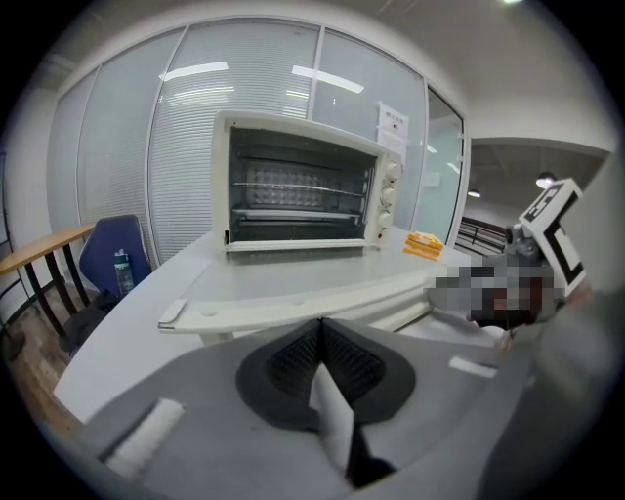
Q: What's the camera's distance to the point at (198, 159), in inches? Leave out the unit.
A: 26
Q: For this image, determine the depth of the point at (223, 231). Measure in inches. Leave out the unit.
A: 9
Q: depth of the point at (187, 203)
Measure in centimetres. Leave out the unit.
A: 73
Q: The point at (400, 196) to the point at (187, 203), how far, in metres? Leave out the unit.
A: 1.59
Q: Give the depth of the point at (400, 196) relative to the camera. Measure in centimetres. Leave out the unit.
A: 111
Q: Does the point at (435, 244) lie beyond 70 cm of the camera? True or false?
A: False.
